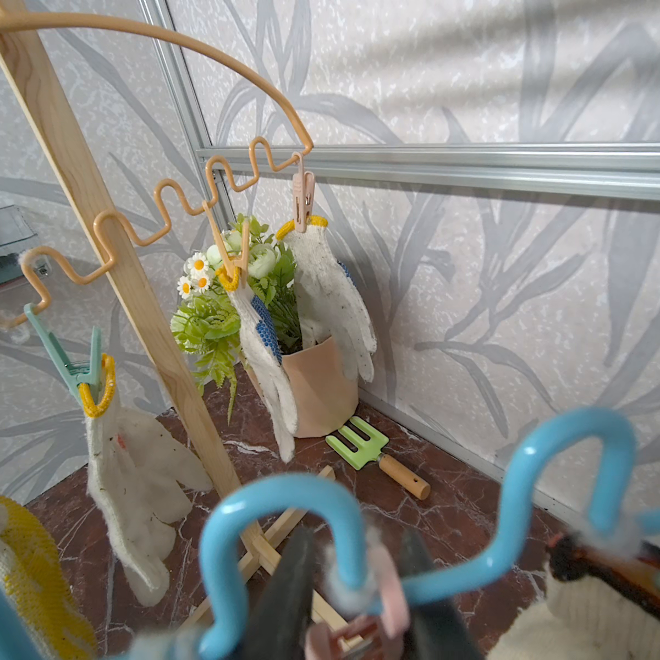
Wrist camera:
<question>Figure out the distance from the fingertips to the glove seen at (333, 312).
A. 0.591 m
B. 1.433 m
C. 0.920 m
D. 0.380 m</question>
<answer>D.</answer>
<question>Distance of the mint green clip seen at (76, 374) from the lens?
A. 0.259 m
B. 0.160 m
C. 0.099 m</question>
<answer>A.</answer>
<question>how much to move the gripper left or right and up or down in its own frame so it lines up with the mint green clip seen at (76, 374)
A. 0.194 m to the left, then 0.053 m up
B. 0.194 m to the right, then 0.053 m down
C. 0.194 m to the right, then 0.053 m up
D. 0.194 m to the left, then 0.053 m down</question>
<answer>D.</answer>
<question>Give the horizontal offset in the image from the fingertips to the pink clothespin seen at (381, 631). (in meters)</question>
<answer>0.005 m to the right</answer>
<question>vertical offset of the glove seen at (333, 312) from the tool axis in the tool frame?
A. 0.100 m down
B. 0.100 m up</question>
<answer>A.</answer>
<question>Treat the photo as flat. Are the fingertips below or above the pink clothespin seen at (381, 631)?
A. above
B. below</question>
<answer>A.</answer>
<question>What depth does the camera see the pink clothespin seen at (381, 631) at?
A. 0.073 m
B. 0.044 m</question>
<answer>A.</answer>
